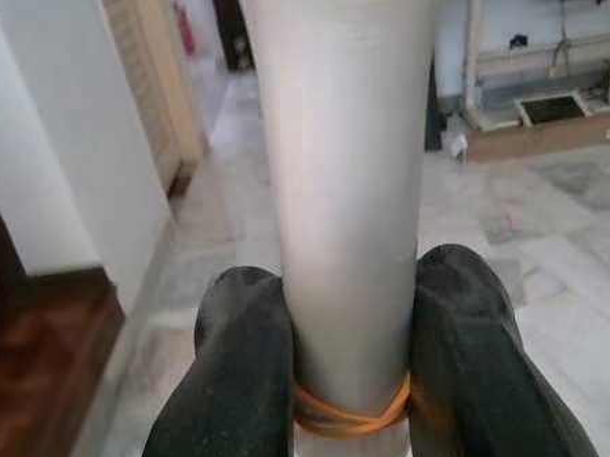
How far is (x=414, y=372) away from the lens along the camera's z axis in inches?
3.35

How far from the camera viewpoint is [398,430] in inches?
3.58

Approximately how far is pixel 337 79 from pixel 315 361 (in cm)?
4.2

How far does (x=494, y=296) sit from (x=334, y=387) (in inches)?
1.15

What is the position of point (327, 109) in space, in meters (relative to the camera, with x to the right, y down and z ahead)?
(0.003, -0.014, 0.066)

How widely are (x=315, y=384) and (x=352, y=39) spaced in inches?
1.99

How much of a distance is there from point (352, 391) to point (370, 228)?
28 millimetres

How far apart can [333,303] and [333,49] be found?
3.4 centimetres

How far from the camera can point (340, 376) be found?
0.084 meters

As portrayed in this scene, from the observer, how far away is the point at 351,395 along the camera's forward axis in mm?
86

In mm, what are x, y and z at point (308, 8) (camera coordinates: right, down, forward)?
(0, -23, 61)

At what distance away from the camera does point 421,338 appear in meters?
0.083

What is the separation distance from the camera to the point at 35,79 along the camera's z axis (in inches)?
43.08

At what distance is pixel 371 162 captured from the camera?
0.228 ft

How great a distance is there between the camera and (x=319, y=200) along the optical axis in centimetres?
7.2

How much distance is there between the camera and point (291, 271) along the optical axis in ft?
0.264

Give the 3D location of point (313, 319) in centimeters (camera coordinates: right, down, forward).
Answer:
(0.1, 1.3, 8.1)
